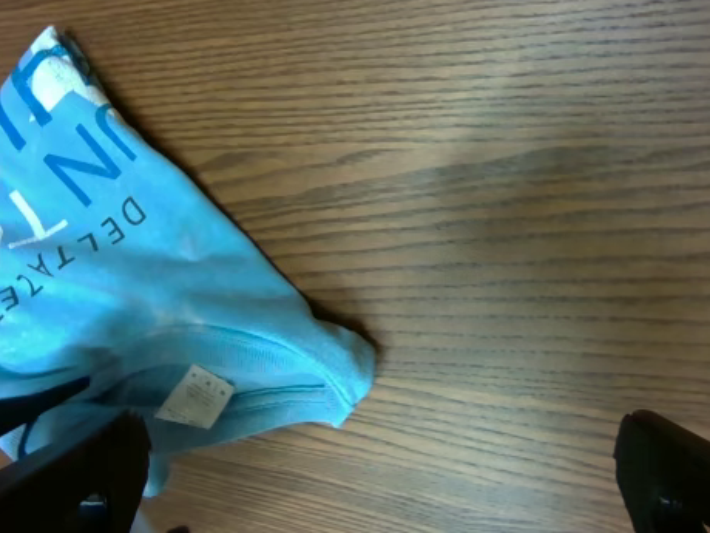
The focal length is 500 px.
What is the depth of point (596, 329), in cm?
22.4
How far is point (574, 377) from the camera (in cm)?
23.2
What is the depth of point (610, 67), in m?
0.196
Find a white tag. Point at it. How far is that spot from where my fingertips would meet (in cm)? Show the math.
Where the fingertips would meet: pixel (380, 437), depth ≈ 9.5 cm
White tag: pixel (198, 399), depth ≈ 27.4 cm
Forward = object depth − fingertip depth = 27.4 − 9.5 = 17.9 cm
Right of the fingertips ≈ -10.0 cm
Down from the fingertips ≈ 4.6 cm
Straight-line distance = √(forward² + right² + down²) = √(17.9² + (-10.0)² + 4.6²) = 21.0 cm
